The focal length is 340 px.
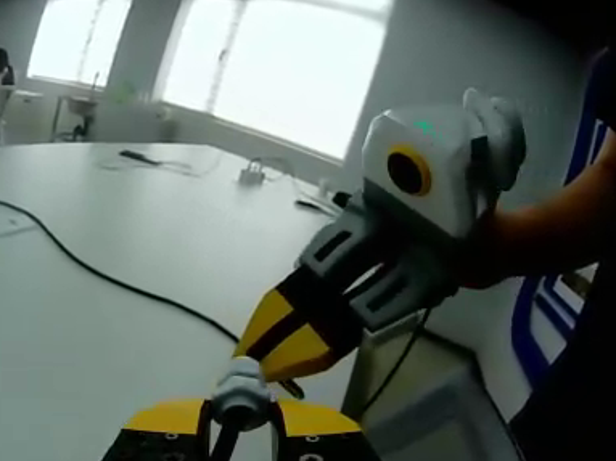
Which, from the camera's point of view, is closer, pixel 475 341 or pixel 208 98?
pixel 475 341

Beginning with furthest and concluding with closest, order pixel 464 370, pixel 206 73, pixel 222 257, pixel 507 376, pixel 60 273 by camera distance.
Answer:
pixel 206 73 → pixel 507 376 → pixel 222 257 → pixel 60 273 → pixel 464 370

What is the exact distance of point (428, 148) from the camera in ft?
0.497

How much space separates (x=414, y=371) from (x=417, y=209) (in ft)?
7.113

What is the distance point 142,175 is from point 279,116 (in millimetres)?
1744

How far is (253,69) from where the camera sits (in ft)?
8.291

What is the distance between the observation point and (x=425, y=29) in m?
2.086

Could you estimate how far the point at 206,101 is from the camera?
2.676m

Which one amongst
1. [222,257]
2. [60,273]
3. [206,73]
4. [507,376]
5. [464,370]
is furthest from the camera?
[206,73]

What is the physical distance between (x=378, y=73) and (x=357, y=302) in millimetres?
2427

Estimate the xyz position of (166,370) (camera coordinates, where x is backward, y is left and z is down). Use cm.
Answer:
(-32.9, 15.1, 15.5)

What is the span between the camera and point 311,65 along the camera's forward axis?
239.8 centimetres

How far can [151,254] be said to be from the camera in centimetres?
55.3

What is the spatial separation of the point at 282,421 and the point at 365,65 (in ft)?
8.478

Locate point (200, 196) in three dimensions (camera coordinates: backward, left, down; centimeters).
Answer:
(-99.1, 32.3, -10.5)

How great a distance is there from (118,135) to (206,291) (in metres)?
1.458

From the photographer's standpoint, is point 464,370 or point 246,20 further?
point 246,20

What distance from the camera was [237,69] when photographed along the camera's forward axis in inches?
100.78

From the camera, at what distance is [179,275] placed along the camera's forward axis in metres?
0.530

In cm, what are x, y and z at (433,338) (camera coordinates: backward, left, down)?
(-247.4, -101.9, 81.8)

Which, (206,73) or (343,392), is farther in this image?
(206,73)

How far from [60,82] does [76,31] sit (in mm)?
681

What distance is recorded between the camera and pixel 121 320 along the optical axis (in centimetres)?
36.8
